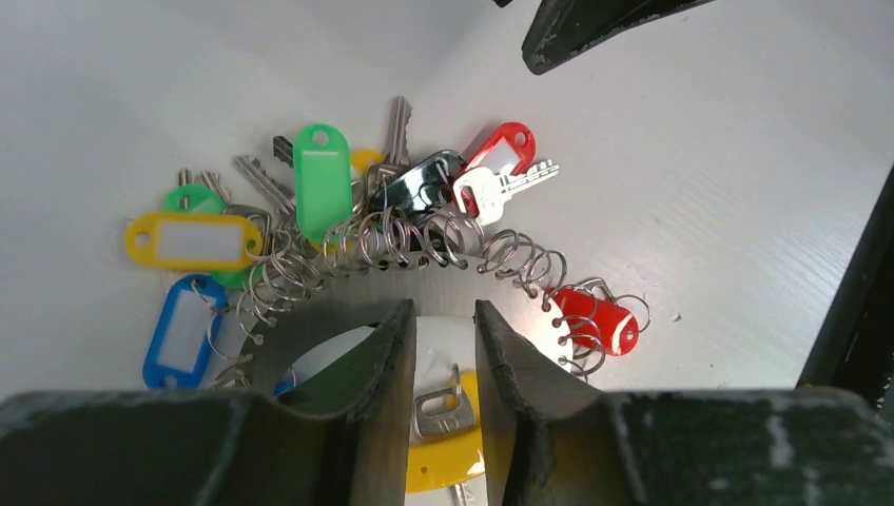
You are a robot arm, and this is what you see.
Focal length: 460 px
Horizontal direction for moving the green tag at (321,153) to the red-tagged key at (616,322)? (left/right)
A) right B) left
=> A
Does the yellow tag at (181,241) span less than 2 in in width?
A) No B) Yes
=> B
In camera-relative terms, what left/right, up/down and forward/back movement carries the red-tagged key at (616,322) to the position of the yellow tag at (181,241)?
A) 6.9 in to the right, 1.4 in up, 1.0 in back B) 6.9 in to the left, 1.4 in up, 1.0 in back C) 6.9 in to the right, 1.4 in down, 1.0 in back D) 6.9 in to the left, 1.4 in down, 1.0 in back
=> B
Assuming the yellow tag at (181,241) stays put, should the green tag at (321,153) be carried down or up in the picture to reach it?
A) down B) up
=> A
